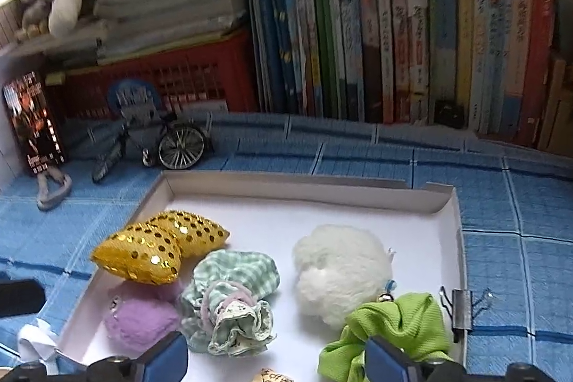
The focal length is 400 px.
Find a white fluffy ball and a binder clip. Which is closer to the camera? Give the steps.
White fluffy ball: pixel (338, 272), depth ≈ 28.8 cm
Binder clip: pixel (463, 305), depth ≈ 25.4 cm
Compare the depths: 25.4 < 28.8
Answer: binder clip
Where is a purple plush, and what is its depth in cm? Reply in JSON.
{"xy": [140, 321], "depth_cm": 28.2}
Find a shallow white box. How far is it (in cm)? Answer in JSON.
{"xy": [284, 182], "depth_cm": 38.8}
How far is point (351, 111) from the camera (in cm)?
50.2
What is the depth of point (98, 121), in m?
0.573
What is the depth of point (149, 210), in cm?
39.7
